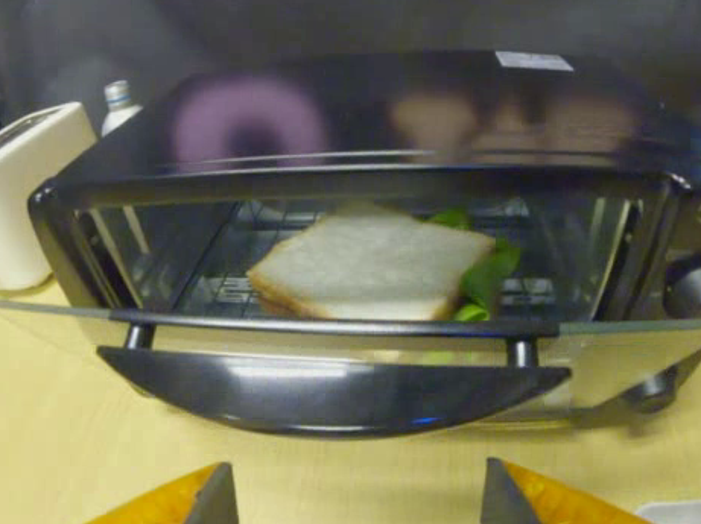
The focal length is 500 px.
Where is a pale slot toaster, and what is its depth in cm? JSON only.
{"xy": [3, 192], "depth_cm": 41.1}
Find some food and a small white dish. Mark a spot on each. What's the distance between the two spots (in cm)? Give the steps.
Food: at (368, 265), depth ≈ 26.2 cm
Small white dish: at (697, 520), depth ≈ 18.6 cm
Gap in the image plane ≈ 22.9 cm
Depth gap = 26.2 - 18.6 = 7.6 cm
Distance = sqrt(gap in the image plane^2 + depth gap^2) = sqrt(22.9^2 + 7.6^2) = 24.1 cm
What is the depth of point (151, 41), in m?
0.601
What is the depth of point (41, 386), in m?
0.361
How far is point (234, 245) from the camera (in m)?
0.387
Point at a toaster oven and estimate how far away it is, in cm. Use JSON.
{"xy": [411, 169], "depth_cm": 17.5}
